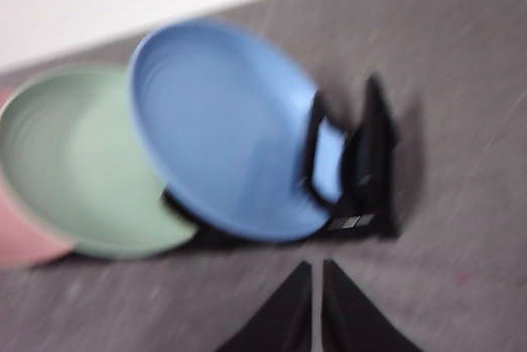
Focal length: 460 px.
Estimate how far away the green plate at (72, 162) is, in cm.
40.7
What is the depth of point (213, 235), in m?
0.401
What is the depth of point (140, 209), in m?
0.414
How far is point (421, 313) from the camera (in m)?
0.318
